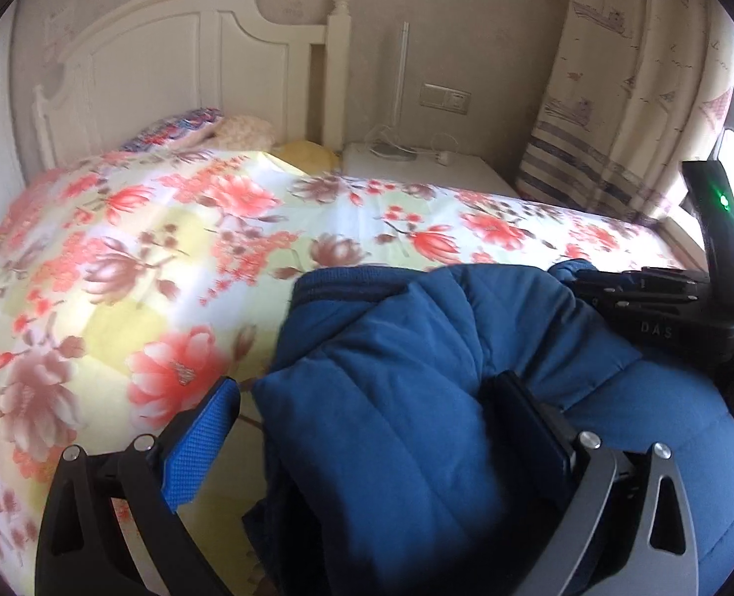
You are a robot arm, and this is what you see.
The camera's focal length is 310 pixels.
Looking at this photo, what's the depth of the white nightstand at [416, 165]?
I'd say 84.1 cm.
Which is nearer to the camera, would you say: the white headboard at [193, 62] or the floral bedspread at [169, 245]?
The floral bedspread.
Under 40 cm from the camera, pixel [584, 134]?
no
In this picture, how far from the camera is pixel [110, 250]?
It's about 17.9 cm away.
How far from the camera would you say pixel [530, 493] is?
7.0 cm, roughly.
